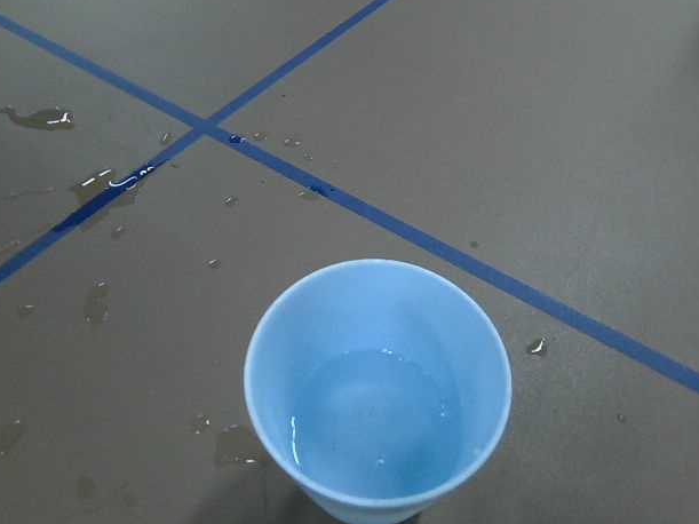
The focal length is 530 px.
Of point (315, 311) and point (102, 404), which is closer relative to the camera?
point (315, 311)

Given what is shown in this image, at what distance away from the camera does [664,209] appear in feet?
0.979

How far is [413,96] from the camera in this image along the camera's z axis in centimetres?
36.2

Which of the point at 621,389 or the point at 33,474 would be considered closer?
the point at 33,474

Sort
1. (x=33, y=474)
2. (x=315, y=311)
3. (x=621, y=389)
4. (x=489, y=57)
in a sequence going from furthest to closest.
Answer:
(x=489, y=57), (x=621, y=389), (x=33, y=474), (x=315, y=311)

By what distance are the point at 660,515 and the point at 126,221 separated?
0.289 m

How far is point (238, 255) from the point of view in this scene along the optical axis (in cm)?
28.1

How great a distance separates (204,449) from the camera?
22.0cm

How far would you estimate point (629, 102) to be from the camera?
0.357 m

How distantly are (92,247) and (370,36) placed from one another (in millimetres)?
260

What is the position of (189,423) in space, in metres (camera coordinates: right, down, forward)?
(-0.069, 0.069, 0.226)

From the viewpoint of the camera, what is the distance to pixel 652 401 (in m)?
0.232

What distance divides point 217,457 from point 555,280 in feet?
0.597

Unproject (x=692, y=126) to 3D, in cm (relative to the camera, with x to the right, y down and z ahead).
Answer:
(22.3, -8.8, 34.2)

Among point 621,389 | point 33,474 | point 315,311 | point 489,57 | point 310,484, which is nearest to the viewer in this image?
point 310,484

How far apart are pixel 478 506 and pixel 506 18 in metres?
0.369

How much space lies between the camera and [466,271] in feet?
0.899

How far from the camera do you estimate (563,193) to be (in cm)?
30.6

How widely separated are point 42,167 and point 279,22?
8.36 inches

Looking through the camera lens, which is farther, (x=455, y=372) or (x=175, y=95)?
(x=175, y=95)

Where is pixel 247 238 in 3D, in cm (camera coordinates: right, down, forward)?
(-5.6, -1.3, 28.8)

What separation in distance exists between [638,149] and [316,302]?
0.842ft

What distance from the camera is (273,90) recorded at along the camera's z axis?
0.367 m
